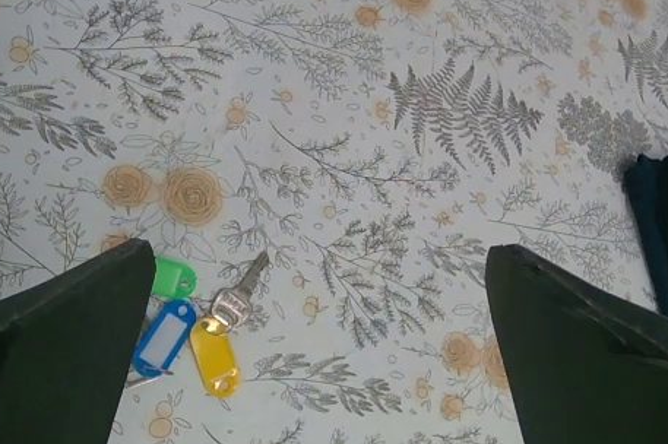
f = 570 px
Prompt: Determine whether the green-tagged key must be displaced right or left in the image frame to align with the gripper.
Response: Right

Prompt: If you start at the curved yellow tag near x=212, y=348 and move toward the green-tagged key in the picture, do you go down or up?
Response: Up

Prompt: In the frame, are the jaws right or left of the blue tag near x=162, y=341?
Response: Right

